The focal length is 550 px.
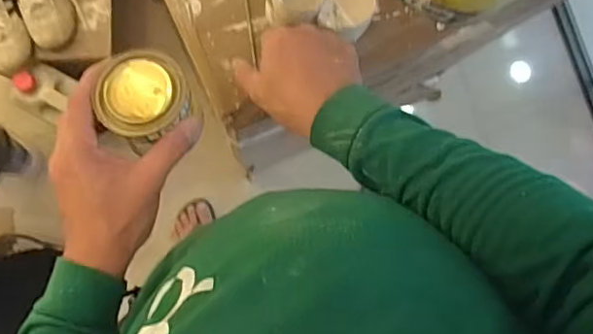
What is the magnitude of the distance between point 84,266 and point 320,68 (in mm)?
240

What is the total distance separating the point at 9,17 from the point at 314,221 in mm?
1023

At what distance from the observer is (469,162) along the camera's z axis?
1.299ft

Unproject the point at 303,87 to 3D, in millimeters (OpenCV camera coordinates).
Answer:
(6, -66, 454)

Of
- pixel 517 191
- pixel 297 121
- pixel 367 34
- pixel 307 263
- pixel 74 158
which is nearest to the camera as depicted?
pixel 307 263

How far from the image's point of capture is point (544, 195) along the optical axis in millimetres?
371

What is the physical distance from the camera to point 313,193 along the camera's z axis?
40.9cm

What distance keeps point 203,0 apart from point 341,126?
8.95 inches

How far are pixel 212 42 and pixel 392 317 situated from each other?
1.208 feet

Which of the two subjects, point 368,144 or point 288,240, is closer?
point 288,240

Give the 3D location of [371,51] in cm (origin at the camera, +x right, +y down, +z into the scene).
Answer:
(8.1, -12.4, 58.5)

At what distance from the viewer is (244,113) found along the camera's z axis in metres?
0.568

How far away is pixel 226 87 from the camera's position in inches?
22.14

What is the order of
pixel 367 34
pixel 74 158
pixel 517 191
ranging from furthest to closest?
pixel 367 34 → pixel 74 158 → pixel 517 191

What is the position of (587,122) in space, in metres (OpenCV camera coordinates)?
(0.796, -0.123, 1.501)

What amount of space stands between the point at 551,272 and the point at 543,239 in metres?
0.020

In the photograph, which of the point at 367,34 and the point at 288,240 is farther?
the point at 367,34

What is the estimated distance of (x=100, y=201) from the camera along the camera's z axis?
405 mm

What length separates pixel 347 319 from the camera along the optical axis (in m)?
0.276

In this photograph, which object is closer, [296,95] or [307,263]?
[307,263]

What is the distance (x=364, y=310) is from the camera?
284 mm

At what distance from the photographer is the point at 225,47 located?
55.7 cm

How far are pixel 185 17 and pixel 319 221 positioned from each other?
312mm
